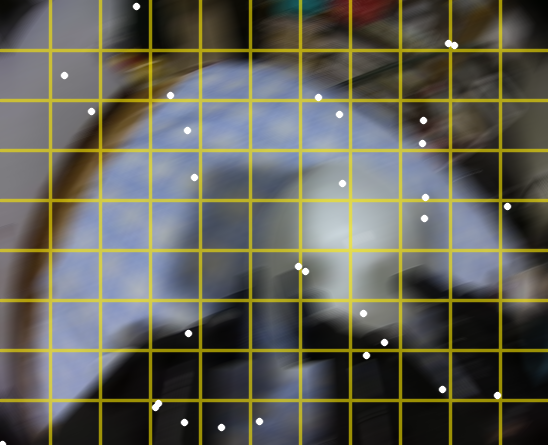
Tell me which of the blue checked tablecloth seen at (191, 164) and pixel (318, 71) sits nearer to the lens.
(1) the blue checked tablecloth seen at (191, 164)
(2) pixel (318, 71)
1
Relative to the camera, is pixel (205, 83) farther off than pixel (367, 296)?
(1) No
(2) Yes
2
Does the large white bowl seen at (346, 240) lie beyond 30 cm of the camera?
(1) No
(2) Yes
1
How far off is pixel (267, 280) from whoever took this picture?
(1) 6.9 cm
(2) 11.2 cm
2
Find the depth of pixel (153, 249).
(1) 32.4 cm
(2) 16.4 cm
2
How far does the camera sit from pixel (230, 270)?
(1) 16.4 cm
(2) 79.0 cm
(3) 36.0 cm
1
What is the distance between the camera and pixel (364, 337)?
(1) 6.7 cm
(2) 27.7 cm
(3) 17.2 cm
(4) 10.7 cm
1
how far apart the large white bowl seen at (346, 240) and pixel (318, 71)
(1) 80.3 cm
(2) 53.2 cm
1
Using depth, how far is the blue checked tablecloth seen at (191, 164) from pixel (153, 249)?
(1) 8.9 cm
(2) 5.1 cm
1
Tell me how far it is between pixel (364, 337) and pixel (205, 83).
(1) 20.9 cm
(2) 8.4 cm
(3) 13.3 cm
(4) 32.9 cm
4
